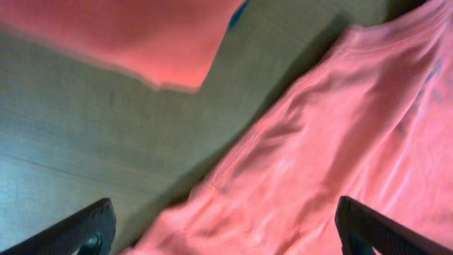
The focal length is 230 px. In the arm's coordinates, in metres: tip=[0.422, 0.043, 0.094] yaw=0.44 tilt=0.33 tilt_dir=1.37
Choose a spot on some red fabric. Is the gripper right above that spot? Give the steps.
Red fabric: at (150, 38)
Going straight down, the gripper lands at: (201, 144)
Gap right in the image ≈ -0.030 m
Gap up in the image ≈ 0.072 m
Image right, in the arm's axes = (cos(yaw), sin(yaw)) = (cos(0.44), sin(0.44)) = (0.905, 0.426)
Image up, in the arm's axes = (-sin(yaw), cos(yaw)) = (-0.426, 0.905)
Move = gap right * image right + gap up * image up = -0.030 * (0.905, 0.426) + 0.072 * (-0.426, 0.905) = (-0.058, 0.052) m
Target = tip + move = (0.422, 0.043) + (-0.058, 0.052) = (0.364, 0.095) m
Length of the move = sqrt((-0.058)^2 + 0.052^2) = 0.078 m
Lined up (within 0.02 m)? 0.078 >= 0.02, so no
